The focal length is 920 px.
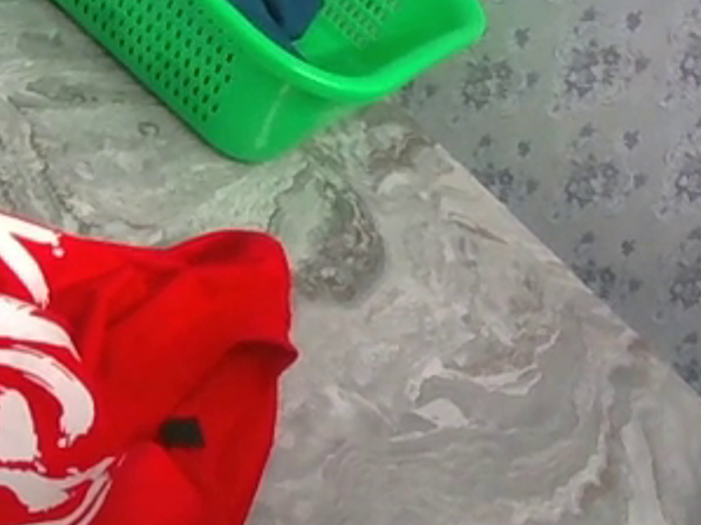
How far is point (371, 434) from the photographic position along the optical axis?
0.47 metres

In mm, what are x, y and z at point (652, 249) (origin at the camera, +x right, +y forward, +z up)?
(239, 724, 10)

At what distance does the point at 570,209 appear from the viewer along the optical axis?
0.75 m

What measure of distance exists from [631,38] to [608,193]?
118 millimetres

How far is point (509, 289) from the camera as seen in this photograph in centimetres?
62.9

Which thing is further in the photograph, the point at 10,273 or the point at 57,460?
the point at 10,273

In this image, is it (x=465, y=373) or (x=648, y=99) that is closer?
(x=465, y=373)

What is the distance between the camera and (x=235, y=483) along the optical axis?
1.233 feet

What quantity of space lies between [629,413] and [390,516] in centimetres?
23.6

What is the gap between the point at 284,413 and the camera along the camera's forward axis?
1.473ft

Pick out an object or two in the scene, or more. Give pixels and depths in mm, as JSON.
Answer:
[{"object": "basket", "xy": [191, 29], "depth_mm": 506}]

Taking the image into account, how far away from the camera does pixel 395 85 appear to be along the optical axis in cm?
52.2

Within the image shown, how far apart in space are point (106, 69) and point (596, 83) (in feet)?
1.19

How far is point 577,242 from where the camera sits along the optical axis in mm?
754

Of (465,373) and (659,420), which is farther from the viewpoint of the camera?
(659,420)

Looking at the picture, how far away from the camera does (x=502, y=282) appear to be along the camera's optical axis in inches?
24.72

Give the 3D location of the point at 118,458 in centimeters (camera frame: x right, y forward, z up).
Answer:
(-8.6, 34.0, -7.3)

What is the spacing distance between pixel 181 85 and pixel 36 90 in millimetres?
79
